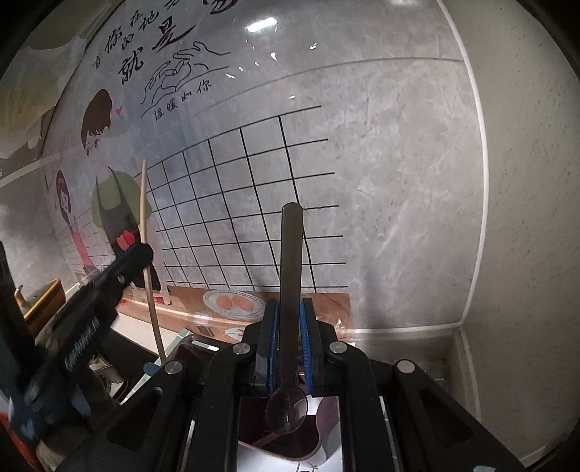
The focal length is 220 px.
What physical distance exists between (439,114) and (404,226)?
10.8 centimetres

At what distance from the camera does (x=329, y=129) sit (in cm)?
16.8

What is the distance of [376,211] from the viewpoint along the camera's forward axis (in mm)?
188

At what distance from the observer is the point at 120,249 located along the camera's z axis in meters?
0.369

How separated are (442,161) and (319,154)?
110mm

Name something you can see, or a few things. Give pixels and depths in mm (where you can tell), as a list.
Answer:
- dark plastic spoon [291,261]: 104 mm
- chopstick [143,208]
- grey tiled corner wall [417,182]: 163 mm
- dark reddish container [284,440]
- wooden box [44,301]

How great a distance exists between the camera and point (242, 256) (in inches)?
10.32

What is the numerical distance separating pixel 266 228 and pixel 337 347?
0.567 feet

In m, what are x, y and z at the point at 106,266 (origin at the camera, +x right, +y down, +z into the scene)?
(-0.485, 0.052, 0.444)

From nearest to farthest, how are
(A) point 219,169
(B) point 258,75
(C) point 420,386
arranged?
(C) point 420,386 < (B) point 258,75 < (A) point 219,169

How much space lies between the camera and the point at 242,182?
21.6cm

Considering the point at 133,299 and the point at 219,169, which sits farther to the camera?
the point at 133,299

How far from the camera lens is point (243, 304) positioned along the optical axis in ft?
0.992

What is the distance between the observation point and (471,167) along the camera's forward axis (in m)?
0.138

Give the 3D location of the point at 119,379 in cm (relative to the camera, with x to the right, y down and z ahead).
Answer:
(-31.3, 24.5, 26.6)

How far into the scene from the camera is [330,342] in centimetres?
8.0

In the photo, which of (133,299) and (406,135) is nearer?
(406,135)

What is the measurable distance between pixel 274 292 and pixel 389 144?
0.681 ft
